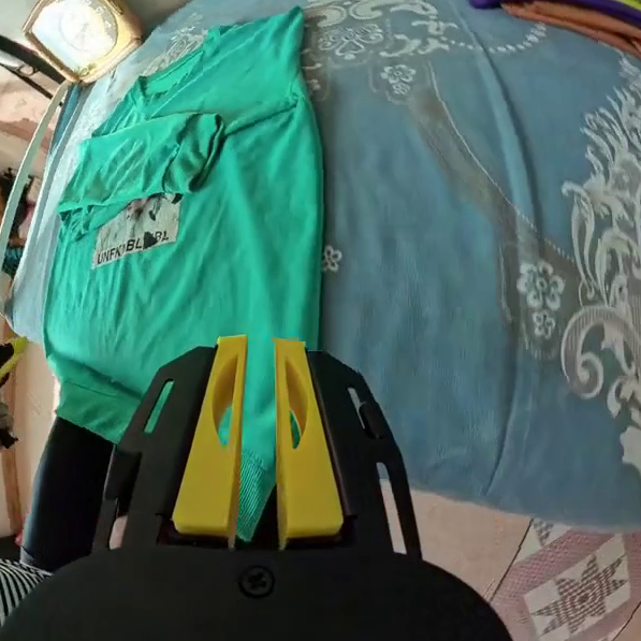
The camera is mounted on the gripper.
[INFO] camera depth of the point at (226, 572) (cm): 3.9
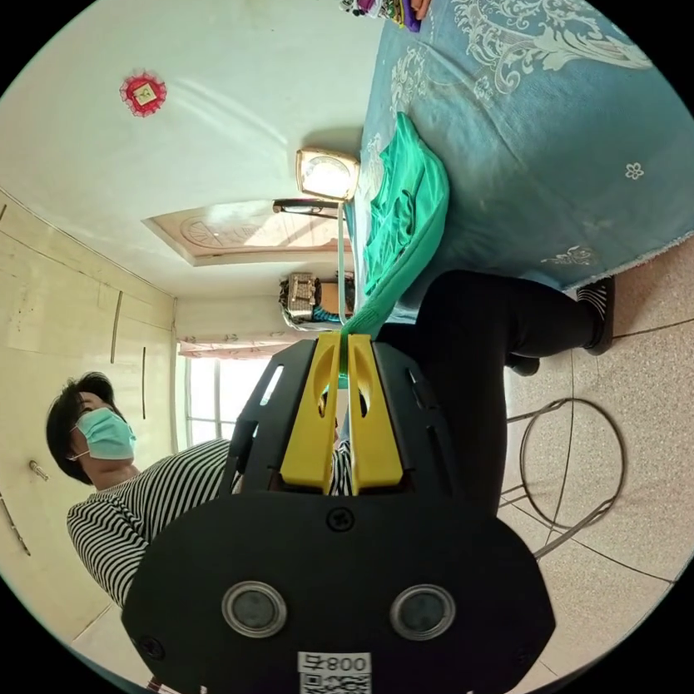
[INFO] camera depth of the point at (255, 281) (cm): 284.7
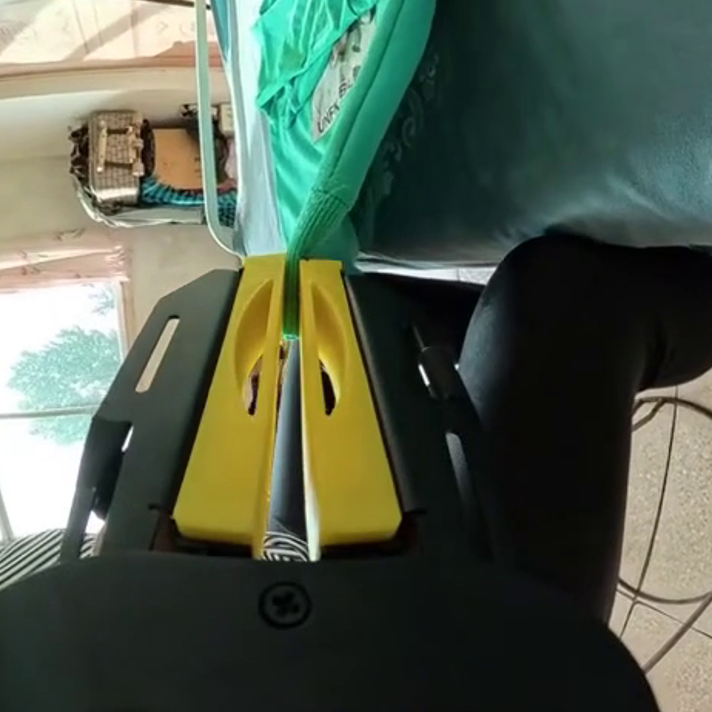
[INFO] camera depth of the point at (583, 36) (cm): 20.1
